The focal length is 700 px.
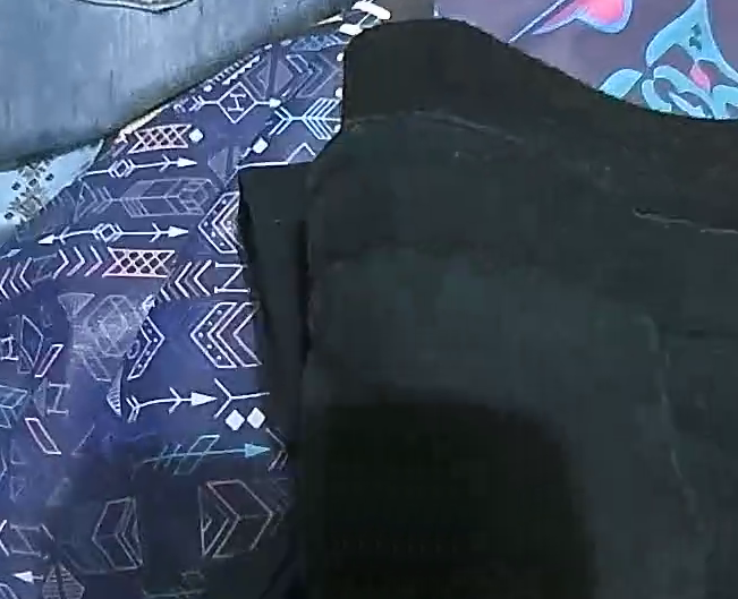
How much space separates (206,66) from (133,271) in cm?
8.5

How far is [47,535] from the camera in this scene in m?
0.145

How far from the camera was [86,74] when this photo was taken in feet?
0.724

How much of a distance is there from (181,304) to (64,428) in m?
0.042

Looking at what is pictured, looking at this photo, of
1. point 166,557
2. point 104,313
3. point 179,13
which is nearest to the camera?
point 166,557

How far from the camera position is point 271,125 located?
0.585ft

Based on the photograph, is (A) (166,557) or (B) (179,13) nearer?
(A) (166,557)

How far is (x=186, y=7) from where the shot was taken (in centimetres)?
22.7

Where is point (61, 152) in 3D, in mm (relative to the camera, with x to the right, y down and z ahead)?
(-109, -48, 221)

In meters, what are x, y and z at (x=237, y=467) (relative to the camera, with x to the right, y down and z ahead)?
(-0.027, 0.032, 0.135)

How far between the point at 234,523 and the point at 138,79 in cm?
15.4

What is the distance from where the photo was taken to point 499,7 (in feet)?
0.588

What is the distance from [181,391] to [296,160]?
61 millimetres

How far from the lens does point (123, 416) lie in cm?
14.8

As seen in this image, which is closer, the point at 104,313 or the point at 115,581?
the point at 115,581

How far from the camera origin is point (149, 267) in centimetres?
16.4

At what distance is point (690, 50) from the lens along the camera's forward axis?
7.48 inches

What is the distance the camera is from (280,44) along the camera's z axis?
0.656 ft

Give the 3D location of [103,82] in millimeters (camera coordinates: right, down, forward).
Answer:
(-95, -71, 220)

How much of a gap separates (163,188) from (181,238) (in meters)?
0.019

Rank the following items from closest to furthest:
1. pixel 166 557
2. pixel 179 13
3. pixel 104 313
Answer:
1. pixel 166 557
2. pixel 104 313
3. pixel 179 13

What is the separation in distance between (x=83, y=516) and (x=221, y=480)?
0.128ft
